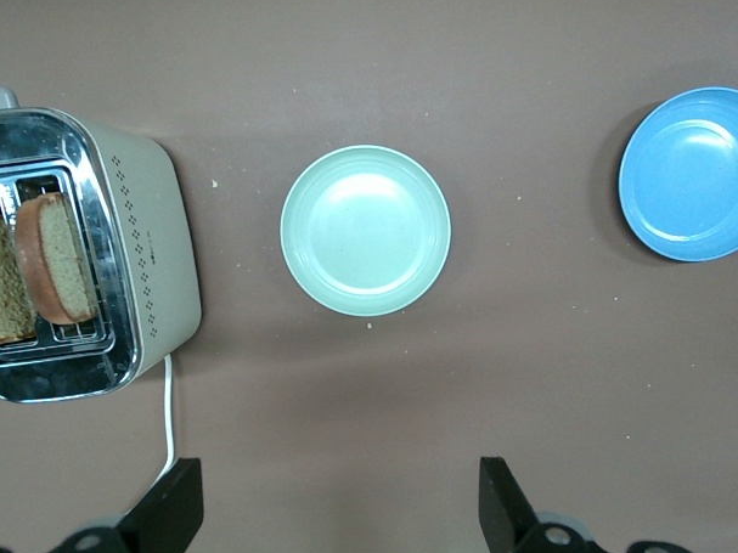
- Holding the gripper still, which way must the toaster be shifted, left or right as the camera sees it, to end up at the gripper?
- Right.
- Seen from the wrist camera, should the robot steer its gripper left or right to retreat from the toaster?
- Right.
